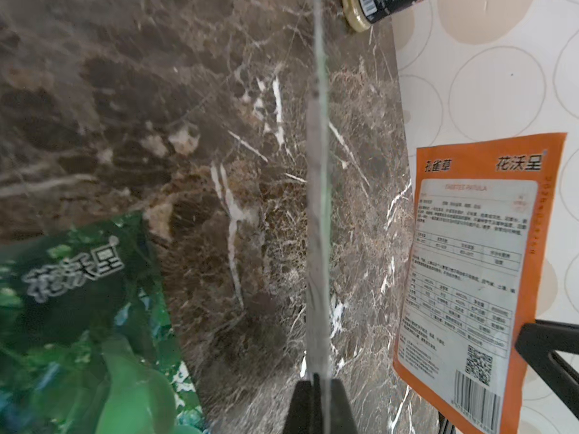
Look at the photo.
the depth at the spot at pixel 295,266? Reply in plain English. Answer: The image puts the spot at pixel 295,266 at a depth of 0.205 m.
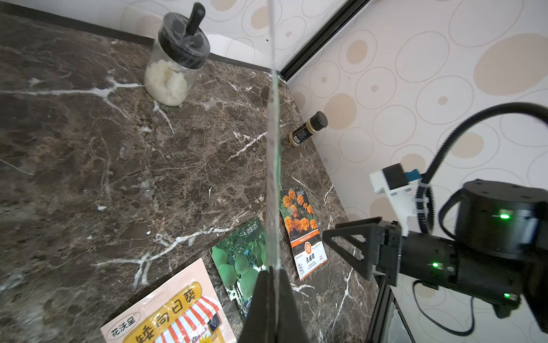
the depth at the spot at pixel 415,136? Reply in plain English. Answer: The image puts the spot at pixel 415,136 at a depth of 0.512 m.
